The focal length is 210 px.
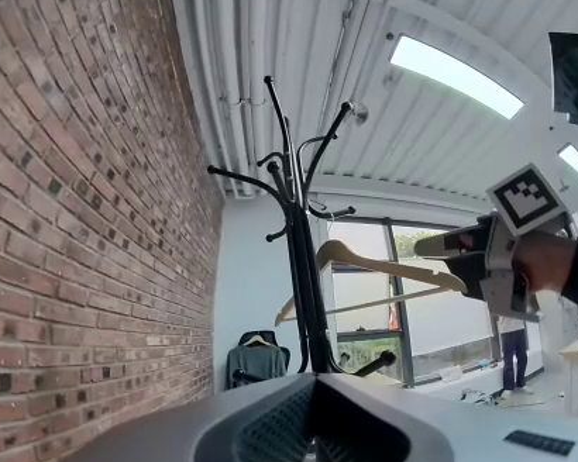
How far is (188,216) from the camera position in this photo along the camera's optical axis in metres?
1.386

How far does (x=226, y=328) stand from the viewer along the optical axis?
1.800 meters

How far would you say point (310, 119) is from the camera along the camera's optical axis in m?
1.952

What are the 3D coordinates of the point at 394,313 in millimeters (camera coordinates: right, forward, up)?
(1286, 2264, -984)

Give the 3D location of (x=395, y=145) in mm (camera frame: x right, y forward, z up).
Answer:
(1134, 2164, 983)

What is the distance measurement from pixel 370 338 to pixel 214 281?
71.89 inches

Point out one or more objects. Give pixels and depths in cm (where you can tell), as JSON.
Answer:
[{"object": "rack", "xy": [286, 227], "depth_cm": 44.2}, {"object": "hanger", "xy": [371, 264]}]

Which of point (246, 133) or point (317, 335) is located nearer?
point (317, 335)

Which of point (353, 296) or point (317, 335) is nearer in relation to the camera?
point (317, 335)

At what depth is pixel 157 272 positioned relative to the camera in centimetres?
97.1

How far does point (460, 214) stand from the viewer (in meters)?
2.762

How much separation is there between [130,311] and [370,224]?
107.15 inches

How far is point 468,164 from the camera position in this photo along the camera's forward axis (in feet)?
7.284

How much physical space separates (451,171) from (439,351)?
2.409 m

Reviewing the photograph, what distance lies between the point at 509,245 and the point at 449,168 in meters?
2.982

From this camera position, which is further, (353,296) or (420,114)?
(353,296)

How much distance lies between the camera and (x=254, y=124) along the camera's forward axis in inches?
60.68

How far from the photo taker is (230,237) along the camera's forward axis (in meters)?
2.215
